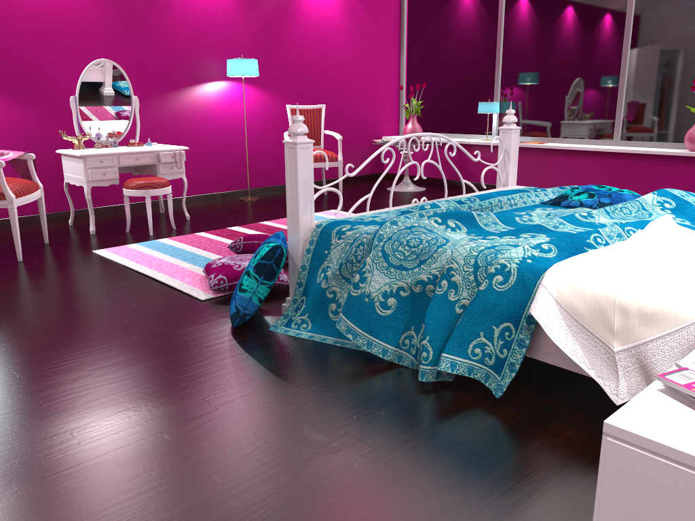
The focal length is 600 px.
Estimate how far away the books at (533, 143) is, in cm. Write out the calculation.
Edge pixels: (519, 143), (547, 143)
True span ≈ 28.2 cm
Span in pixels = 547 - 519 = 28 px
Distance = focal length × true span / span in pixels = 600 × 28.2 / 28 = 604.3 cm
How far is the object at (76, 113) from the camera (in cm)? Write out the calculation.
Edge pixels: (71, 96), (79, 135)
True span ≈ 31.1 cm
Span in pixels = √((79 - 71)² + (135 - 96)²) = 40 px
Distance = focal length × true span / span in pixels = 600 × 31.1 / 40 = 466.5 cm
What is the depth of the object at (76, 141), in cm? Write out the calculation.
Edge pixels: (58, 131), (89, 136)
True span ≈ 23.7 cm
Span in pixels = √((89 - 58)² + (136 - 131)²) = 31 px
Distance = focal length × true span / span in pixels = 600 × 23.7 / 31 = 458.7 cm
